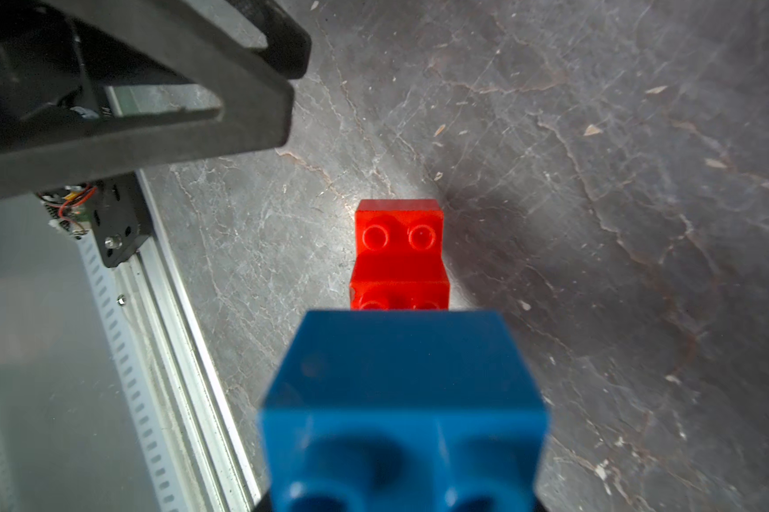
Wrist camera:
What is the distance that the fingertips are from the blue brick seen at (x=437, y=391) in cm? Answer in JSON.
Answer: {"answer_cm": 4.8}
